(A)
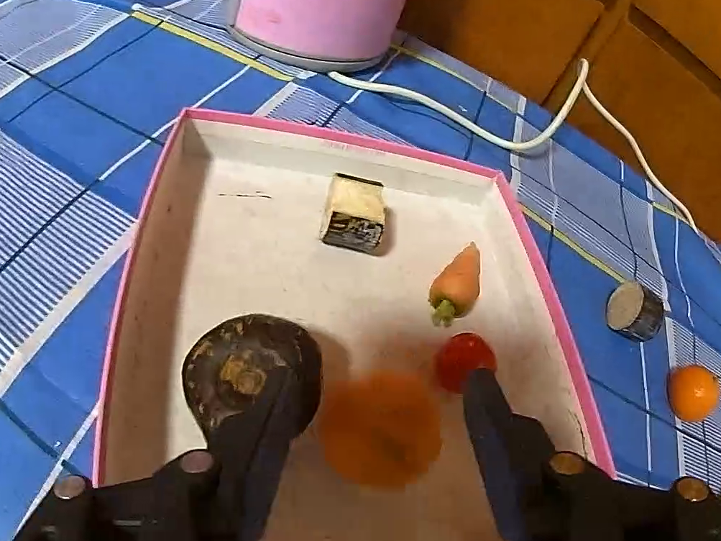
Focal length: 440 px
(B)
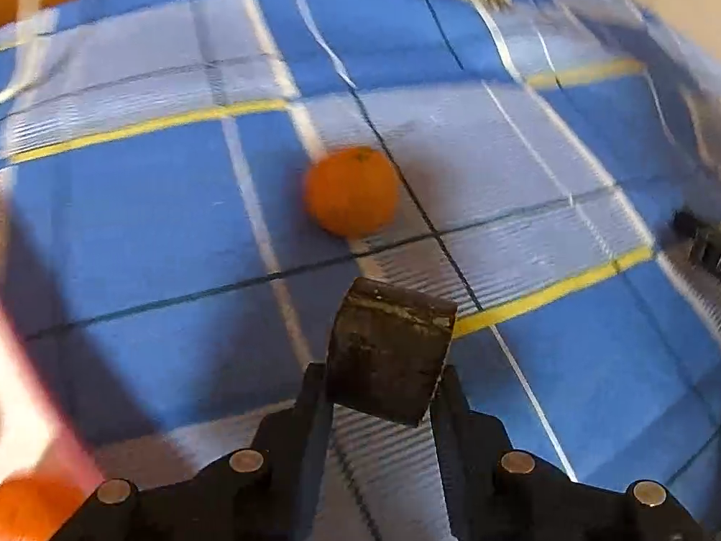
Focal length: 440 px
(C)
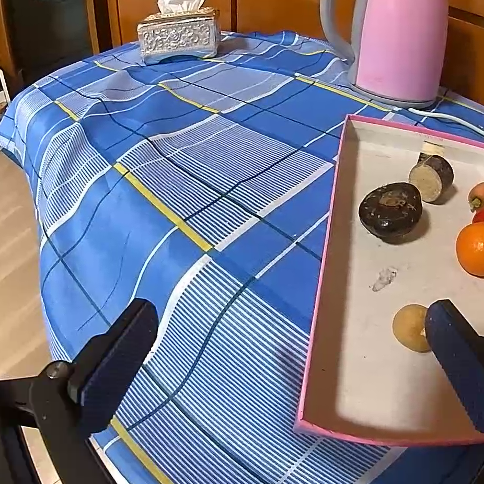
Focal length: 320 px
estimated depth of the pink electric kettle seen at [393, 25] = 36.1 centimetres
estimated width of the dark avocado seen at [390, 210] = 4.8 centimetres
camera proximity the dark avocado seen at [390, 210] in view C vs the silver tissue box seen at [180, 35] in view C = The dark avocado
